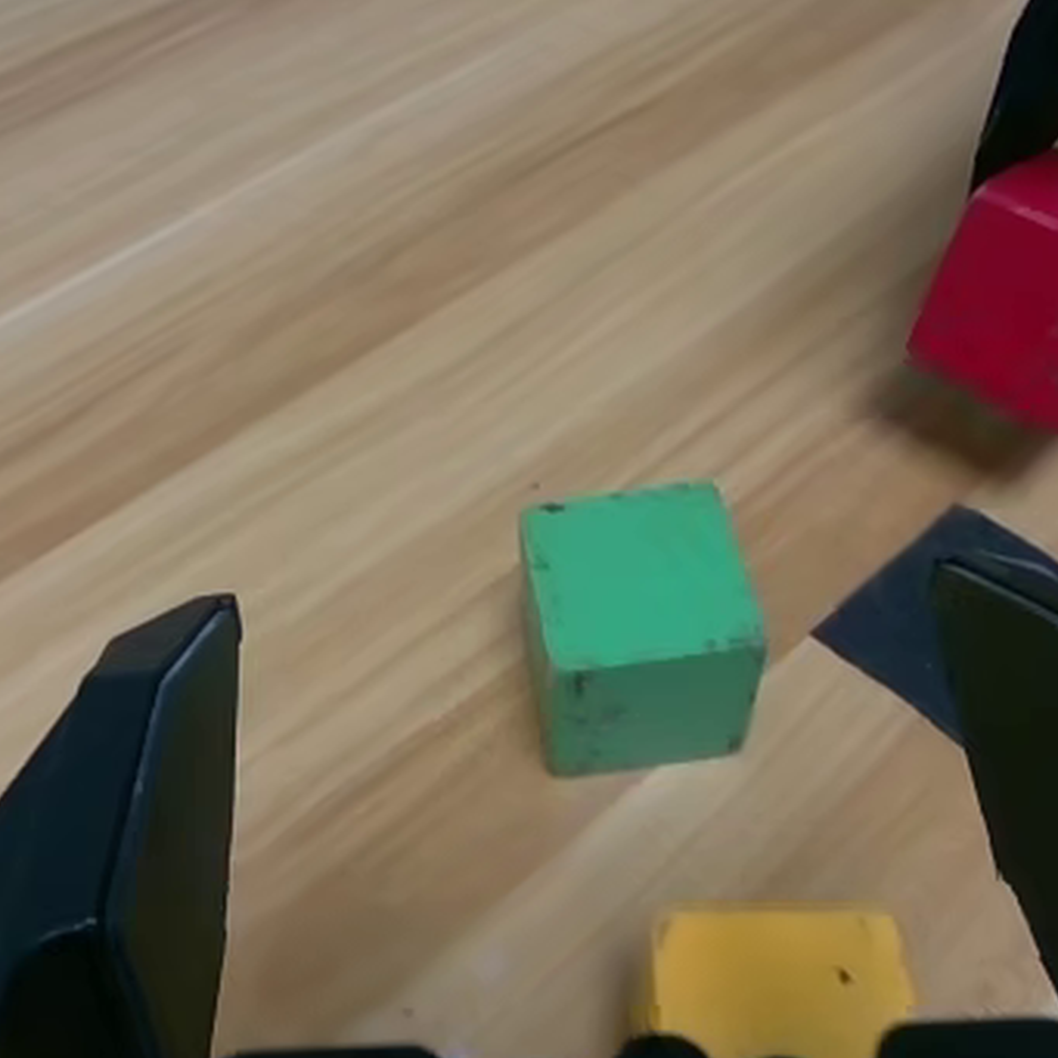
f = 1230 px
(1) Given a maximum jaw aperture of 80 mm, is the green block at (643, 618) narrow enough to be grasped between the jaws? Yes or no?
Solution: Yes
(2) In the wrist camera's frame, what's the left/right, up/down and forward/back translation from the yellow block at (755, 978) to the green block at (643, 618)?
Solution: 9 mm to the left / 52 mm up / 43 mm forward
